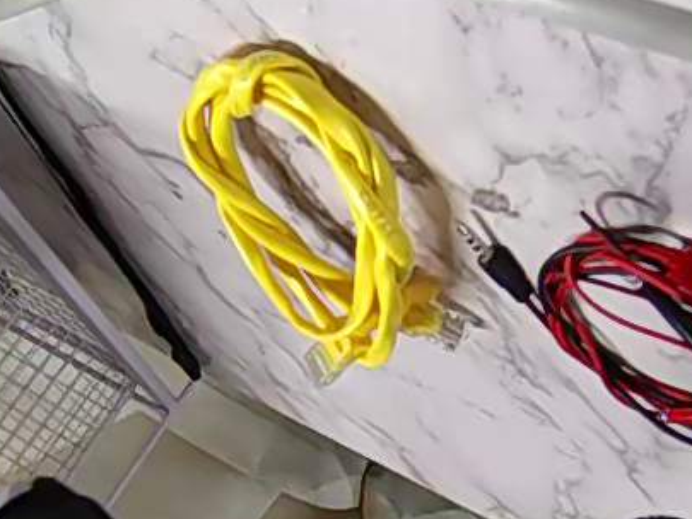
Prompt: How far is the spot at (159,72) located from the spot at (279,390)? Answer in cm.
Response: It's about 24.4 cm.

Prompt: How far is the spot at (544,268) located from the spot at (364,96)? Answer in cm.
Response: It's about 6.1 cm.

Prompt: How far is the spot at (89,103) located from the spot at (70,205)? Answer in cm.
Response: It's about 9.7 cm.

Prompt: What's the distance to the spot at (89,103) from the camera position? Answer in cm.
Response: It's about 33.1 cm away.

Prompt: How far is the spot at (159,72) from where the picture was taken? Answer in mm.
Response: Maybe 283 mm.

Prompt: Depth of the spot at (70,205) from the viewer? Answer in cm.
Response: The spot at (70,205) sits about 41.8 cm away.

